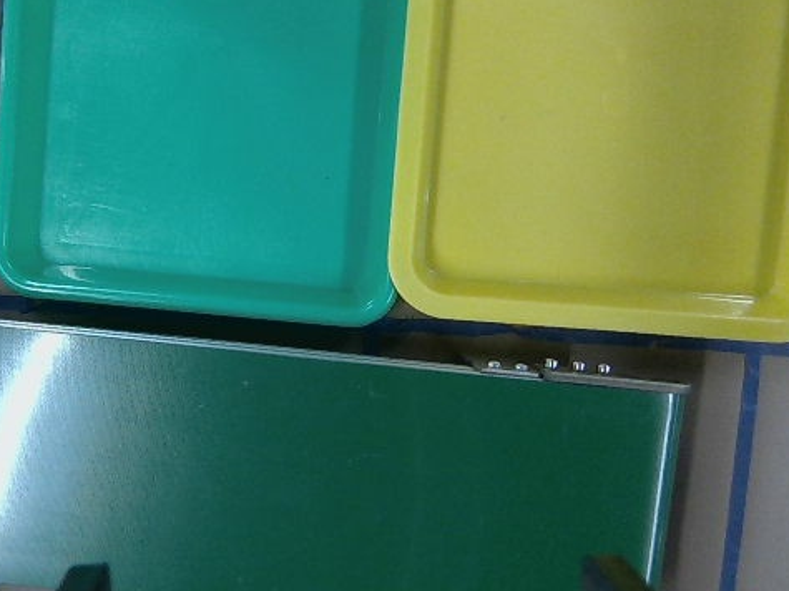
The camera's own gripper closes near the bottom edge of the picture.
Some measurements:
Input: lateral delta fingertips to the green tray seen at (201,62)
In centimetres, please. Tell me briefly.
Output: About 6.4 centimeters to the left, I think.
Input: Distance from the jaw tips to the green tray seen at (201,62) along the approach axis (centimetres)? Tell me briefly.
Output: Still 34.2 centimeters.
Input: Vertically, in the tool's frame, how far is it from the tool tip's line to the green tray seen at (201,62) (centimetres)? Tell me briefly.
Output: Estimate: 16.9 centimeters up.
